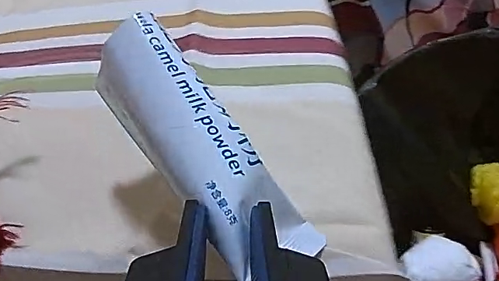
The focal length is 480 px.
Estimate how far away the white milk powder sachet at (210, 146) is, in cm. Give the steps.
Real size ≈ 2.5 cm
Opposite edges: (168, 180), (238, 125)
Size in the image = √((238 − 168)² + (180 − 125)²) = 89 px
Depth = focal length × real size ÷ size in the image = 480 × 2.5 ÷ 89 = 13.5 cm
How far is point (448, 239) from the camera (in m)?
0.290
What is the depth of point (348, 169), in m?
0.172
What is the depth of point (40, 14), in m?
0.274
